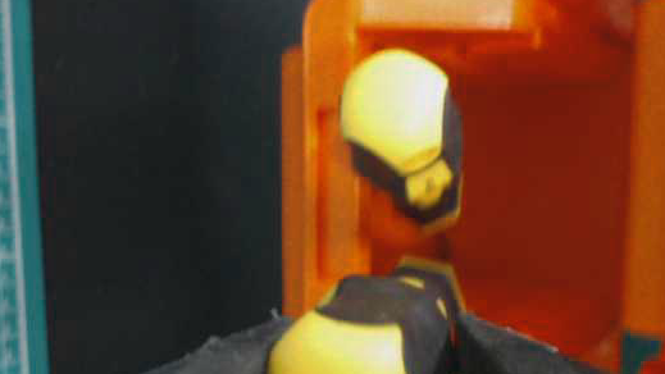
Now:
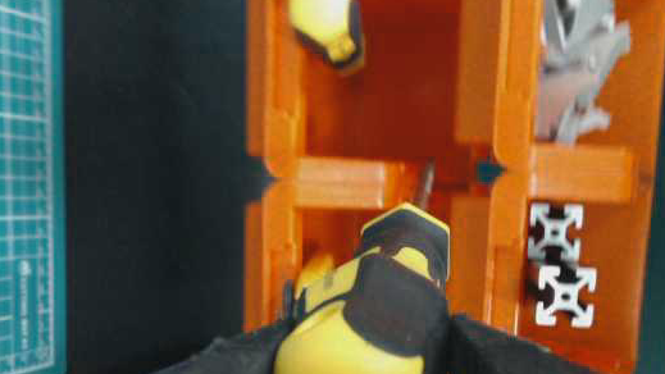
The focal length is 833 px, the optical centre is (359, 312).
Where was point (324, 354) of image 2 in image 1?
moved
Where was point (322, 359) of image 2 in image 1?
moved
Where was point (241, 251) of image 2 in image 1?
hidden
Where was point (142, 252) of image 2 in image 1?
out of view
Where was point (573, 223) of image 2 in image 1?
out of view
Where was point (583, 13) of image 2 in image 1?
out of view
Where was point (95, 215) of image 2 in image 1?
[98, 364]
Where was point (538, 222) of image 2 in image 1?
out of view
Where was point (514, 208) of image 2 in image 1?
out of view
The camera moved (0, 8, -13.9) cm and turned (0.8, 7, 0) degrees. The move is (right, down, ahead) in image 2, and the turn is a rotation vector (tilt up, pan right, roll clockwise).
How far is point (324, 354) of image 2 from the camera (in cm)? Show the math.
Match in image 1: it moved, so can't triangulate
Depth ≈ 13.3 cm
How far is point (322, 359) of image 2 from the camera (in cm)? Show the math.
Match in image 1: it moved, so can't triangulate
Depth ≈ 13.3 cm
